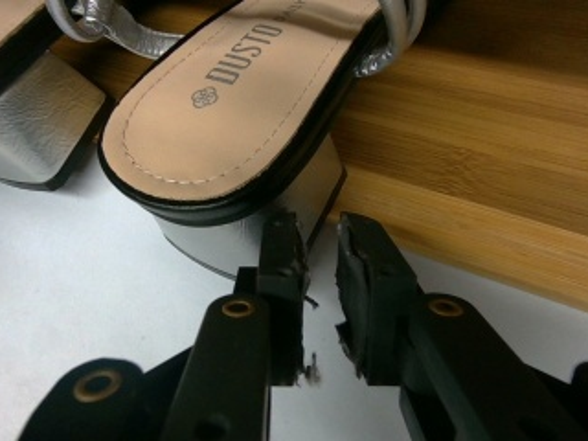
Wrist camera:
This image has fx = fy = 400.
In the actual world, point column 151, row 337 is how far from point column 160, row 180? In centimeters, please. The distance is about 7.4 cm.
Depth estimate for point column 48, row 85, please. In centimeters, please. Point column 48, row 85 sits about 14.9 cm away.
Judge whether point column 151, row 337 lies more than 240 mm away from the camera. No
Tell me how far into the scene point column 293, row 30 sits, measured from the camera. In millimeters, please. Point column 293, row 30 sits about 119 mm away.
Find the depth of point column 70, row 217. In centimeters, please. That's 17.1 cm.
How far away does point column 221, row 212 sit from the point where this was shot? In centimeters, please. Roughly 8.1 cm from the viewpoint.
